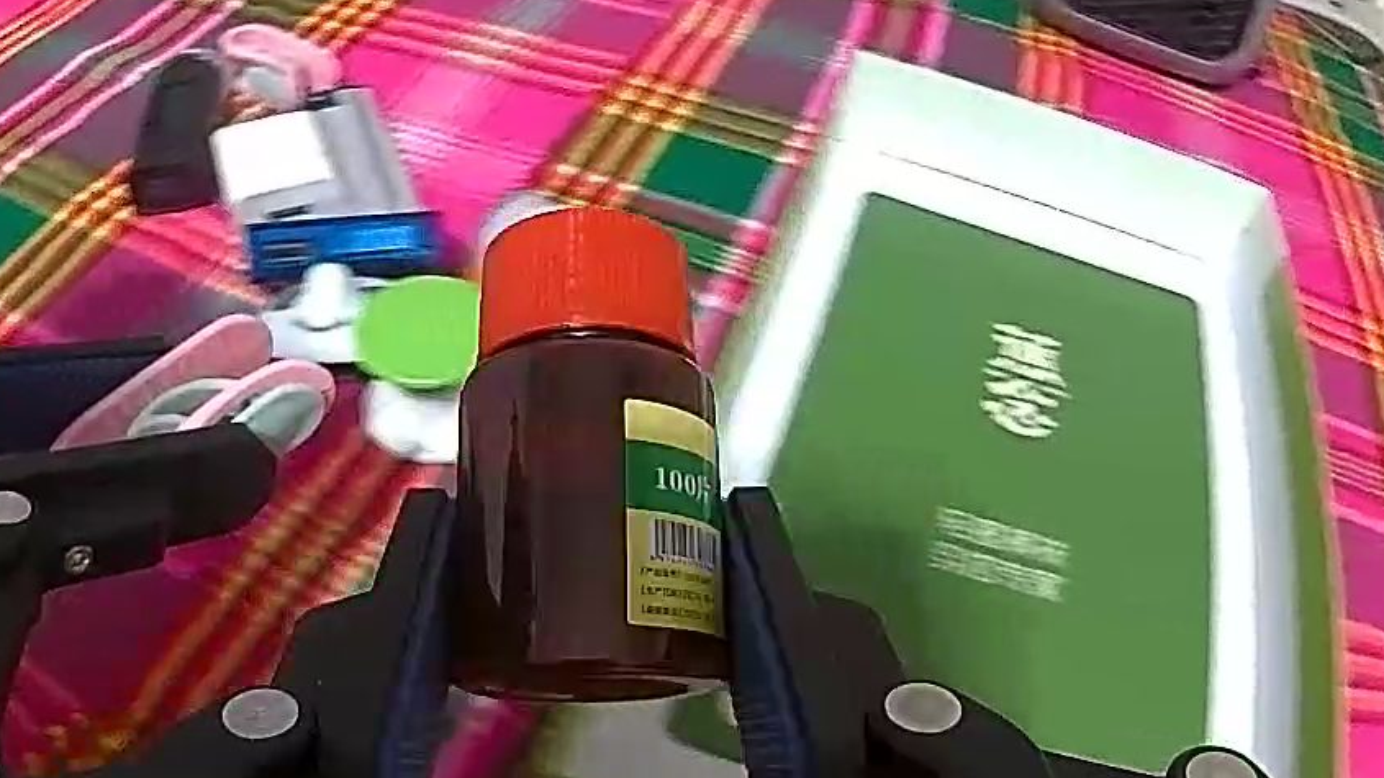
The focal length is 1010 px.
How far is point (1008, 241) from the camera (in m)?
0.295
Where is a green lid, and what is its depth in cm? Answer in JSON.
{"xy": [415, 330], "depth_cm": 22.4}
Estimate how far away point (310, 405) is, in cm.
16.1
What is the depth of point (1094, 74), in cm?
38.6
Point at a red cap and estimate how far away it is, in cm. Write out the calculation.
Pixel: (560, 271)
Opposite edges: (480, 282), (688, 280)
Apparent size = sqrt((688 - 480)**2 + (282 - 280)**2) = 208 px
True size ~ 2.5 cm
Depth = focal length * true size / apparent size = 1010 * 2.5 / 208 = 12.1 cm
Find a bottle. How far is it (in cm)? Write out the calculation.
Pixel: (587, 449)
Opposite edges: (457, 457), (714, 451)
Apparent size = sqrt((714 - 457)**2 + (457 - 451)**2) = 257 px
True size ~ 2.9 cm
Depth = focal length * true size / apparent size = 1010 * 2.9 / 257 = 11.4 cm
